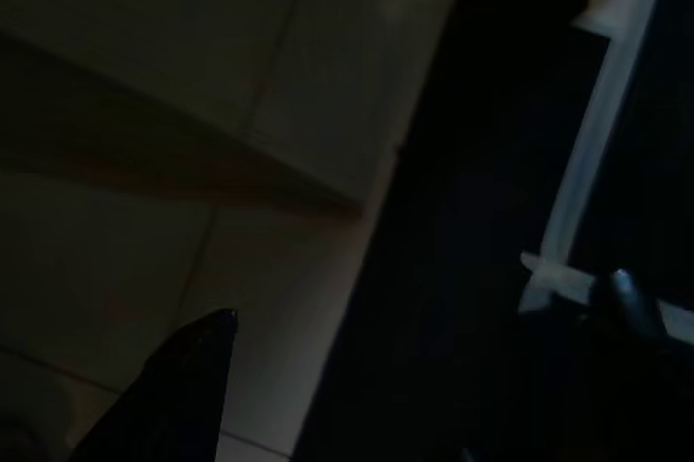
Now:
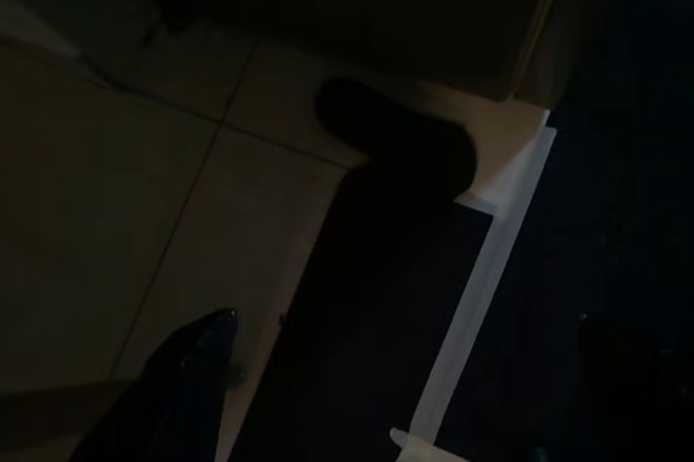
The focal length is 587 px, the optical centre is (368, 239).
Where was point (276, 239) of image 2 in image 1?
[386, 69]
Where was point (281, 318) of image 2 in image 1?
[397, 149]
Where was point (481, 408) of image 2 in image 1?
[610, 227]
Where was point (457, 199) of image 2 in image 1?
[572, 22]
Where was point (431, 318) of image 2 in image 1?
[554, 141]
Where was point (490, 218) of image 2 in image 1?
[607, 40]
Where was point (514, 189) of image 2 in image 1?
[630, 11]
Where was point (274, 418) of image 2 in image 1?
[396, 250]
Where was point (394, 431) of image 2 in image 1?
[524, 255]
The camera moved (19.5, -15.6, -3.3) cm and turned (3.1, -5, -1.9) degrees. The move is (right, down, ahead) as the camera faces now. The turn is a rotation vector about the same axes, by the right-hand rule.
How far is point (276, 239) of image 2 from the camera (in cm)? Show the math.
Same point in image 1: (386, 69)
Lens distortion: small
Without the rotation = (386, 69) rotated by (-3.1, 5, 1.9) degrees = (442, 103)
Parallax in x = 442 - 276 = 166 px
Pixels from centre = 442 - 368 = 74 px
Depth = (focal length · move right - pixels from centre · move ahead) / parallax = (587 · 19.5 - 74 · (-3.3)) / 166 = (11446.5 - (-244.2)) / 166 = 11690.7 / 166 = 70.4 cm
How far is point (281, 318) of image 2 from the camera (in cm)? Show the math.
Same point in image 1: (397, 149)
Lens distortion: small
Without the rotation = (397, 149) rotated by (-3.1, 5, 1.9) degrees = (451, 183)
Parallax in x = 451 - 281 = 170 px
Pixels from centre = 451 - 368 = 83 px
Depth = (focal length · move right - pixels from centre · move ahead) / parallax = (587 · 19.5 - 83 · (-3.3)) / 170 = (11446.5 - (-273.9)) / 170 = 11720.4 / 170 = 68.9 cm
